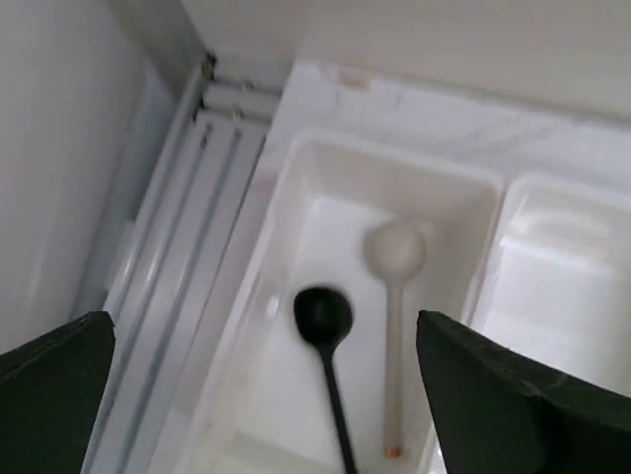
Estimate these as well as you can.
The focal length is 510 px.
distance from camera to the point at <427, 33>? Use a full sentence.

The distance from the camera to the point at <427, 33> comes out to 38.8 centimeters.

Now find how far the point at <325, 108> is from the point at <3, 430>. Use a full sentence.

Measured in 3D, the distance from the point at <3, 430> to the point at <325, 108> is 40.7 centimeters.

Of the point at <468, 92> and the point at <3, 430>, which one is farther from the camera? Use a full sentence.

Ranking the point at <3, 430> and the point at <468, 92> by depth, the farther comes out as the point at <468, 92>.

How far off is the point at <399, 323> from the point at <427, 33>? Use a full sentence.

Going straight from the point at <427, 33> to the point at <399, 323> covers 21.5 centimeters.

How far apart, point to point, are the point at <482, 372> and the point at <468, 92>? Use a full sentence.

The point at <468, 92> lies at a distance from the point at <482, 372> of about 38.7 centimeters.

Which is farther from the spot the photo was taken from, the point at <399, 323> or the point at <482, 372>? Use a full sentence.

Measured from the camera, the farther of the point at <399, 323> and the point at <482, 372> is the point at <399, 323>.

Verify: the point at <51, 5> has smaller depth from the camera than the point at <325, 108>. True or false?

True.

